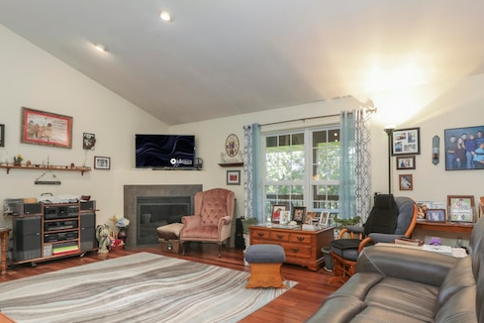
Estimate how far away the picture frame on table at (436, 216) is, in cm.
359.2
